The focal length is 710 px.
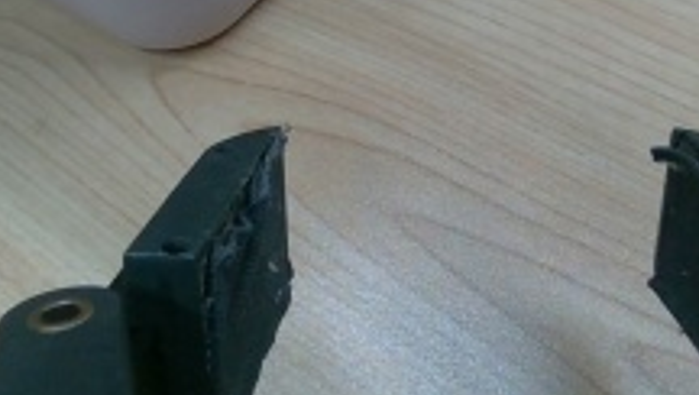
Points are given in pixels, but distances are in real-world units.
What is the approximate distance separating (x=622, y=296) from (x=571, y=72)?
5.4cm

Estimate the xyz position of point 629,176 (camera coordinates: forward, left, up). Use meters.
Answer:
(0.144, -0.059, 0.004)

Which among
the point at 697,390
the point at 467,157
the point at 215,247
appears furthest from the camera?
the point at 467,157

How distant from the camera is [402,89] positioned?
15.9 cm

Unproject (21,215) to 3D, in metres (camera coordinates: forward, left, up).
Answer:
(0.150, 0.066, -0.003)

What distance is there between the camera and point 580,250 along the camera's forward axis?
137 millimetres

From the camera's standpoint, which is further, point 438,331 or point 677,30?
point 677,30

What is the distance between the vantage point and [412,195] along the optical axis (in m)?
0.15

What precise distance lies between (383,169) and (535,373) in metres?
0.05

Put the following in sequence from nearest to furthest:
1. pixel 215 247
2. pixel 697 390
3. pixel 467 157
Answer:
1. pixel 215 247
2. pixel 697 390
3. pixel 467 157

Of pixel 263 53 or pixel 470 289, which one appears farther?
pixel 263 53

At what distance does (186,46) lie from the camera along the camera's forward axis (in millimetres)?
166

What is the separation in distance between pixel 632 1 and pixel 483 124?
5.5 centimetres

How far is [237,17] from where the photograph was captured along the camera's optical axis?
16.7cm

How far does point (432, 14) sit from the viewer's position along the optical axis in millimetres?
169

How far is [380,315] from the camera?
0.442 feet

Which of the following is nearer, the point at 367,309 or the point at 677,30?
the point at 367,309

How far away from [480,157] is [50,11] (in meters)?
0.11

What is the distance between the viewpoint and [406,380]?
0.13 meters

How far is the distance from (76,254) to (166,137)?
30 millimetres

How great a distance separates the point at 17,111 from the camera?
163mm

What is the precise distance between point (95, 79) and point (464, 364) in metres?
0.10

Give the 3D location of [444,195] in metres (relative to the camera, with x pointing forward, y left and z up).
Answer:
(0.146, -0.020, 0.000)
